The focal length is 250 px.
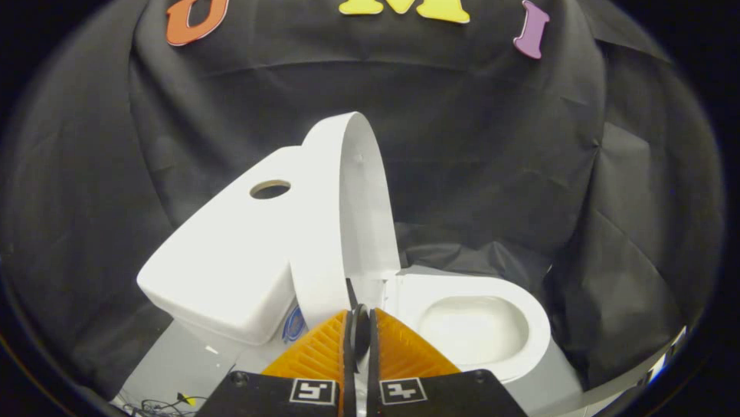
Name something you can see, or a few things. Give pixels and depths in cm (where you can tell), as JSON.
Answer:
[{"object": "lid", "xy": [349, 211]}, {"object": "tank", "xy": [227, 257], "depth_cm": 16.6}]

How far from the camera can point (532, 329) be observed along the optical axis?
0.40 metres

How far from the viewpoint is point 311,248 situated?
0.464 ft

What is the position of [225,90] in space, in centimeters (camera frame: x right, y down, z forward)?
(-48.0, -46.0, 63.0)

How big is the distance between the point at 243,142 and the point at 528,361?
1.10 m

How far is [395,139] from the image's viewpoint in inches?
33.59

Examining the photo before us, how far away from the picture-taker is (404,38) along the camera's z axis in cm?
57.3

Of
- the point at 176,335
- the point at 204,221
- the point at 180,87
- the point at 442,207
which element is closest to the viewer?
the point at 204,221

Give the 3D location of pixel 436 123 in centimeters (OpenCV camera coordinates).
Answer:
(23.8, -35.1, 81.4)

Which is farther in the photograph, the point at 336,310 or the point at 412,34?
the point at 412,34

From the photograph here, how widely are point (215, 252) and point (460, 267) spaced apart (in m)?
1.20

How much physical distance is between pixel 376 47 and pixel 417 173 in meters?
0.57

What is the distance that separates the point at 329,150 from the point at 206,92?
81.4 centimetres

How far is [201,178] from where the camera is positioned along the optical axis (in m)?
0.84

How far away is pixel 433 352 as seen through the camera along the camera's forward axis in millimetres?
88

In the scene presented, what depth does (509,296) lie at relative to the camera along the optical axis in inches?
19.70

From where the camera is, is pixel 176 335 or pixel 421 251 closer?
pixel 176 335

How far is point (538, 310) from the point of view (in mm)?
448
